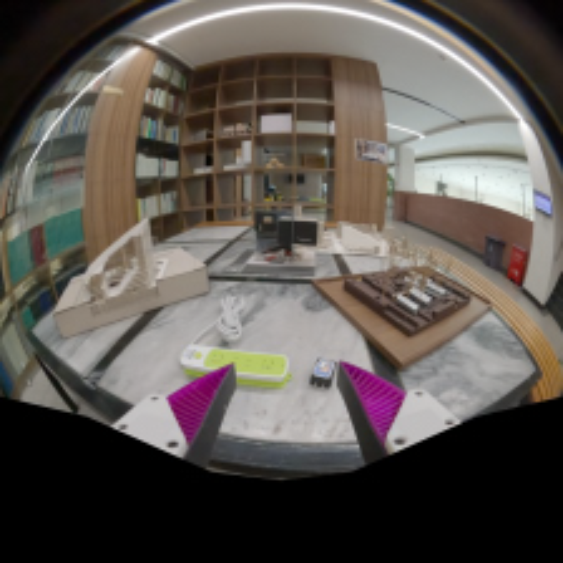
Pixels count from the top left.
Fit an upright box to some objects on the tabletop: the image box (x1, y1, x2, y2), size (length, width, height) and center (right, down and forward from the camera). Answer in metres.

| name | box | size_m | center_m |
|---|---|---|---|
| green white power strip | [181, 344, 292, 387] | [0.199, 0.055, 0.031] | [-0.085, 0.156, 0.364] |

